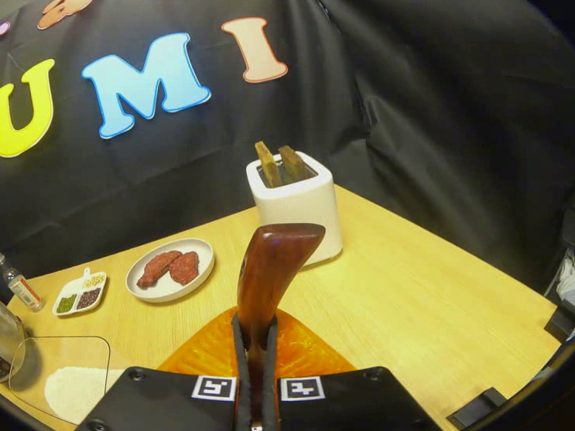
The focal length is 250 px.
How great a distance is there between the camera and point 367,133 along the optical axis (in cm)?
85.1

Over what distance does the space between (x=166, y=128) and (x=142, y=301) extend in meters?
0.534

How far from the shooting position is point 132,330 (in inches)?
12.69

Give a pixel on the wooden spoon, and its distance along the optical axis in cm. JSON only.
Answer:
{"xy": [266, 280], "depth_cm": 10.1}

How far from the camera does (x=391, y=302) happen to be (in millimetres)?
304

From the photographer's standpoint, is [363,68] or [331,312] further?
[363,68]

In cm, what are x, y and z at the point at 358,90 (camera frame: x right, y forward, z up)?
(27.9, 78.7, 51.2)

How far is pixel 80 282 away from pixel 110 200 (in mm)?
298

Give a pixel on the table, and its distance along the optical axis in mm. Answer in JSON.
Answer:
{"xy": [417, 307], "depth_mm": 281}

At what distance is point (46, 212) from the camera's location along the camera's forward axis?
50.0 cm

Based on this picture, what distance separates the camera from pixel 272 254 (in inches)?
3.78

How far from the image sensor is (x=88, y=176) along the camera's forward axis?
0.549 metres

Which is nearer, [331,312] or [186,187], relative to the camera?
[331,312]

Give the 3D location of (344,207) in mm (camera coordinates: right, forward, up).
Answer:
(135, 575, 19)

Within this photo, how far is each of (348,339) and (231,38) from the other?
3.009 feet

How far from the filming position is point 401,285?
12.84 inches

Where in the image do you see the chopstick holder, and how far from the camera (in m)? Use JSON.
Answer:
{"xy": [293, 206], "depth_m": 0.341}

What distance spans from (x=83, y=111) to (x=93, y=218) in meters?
0.377

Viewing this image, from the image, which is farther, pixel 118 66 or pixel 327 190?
pixel 118 66

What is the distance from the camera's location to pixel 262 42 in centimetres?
64.1
